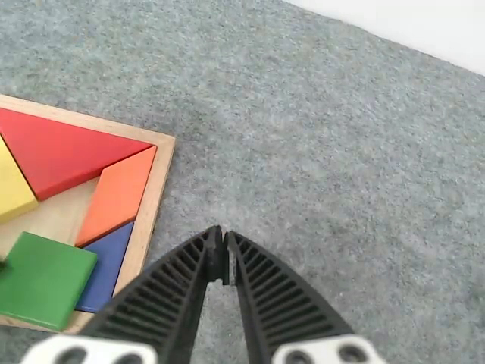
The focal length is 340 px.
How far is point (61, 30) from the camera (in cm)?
25.4
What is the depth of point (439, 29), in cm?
35.8
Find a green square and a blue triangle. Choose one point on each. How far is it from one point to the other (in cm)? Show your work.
Green square: pixel (44, 277), depth ≈ 15.5 cm
Blue triangle: pixel (110, 248), depth ≈ 17.8 cm
Offset in the image plane ≈ 2.2 cm
Depth offset = 17.8 - 15.5 = 2.3 cm
Total distance = √(offset in the image plane² + depth offset²) = √(2.2² + 2.3²) = 3.2 cm
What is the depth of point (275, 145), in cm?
25.2
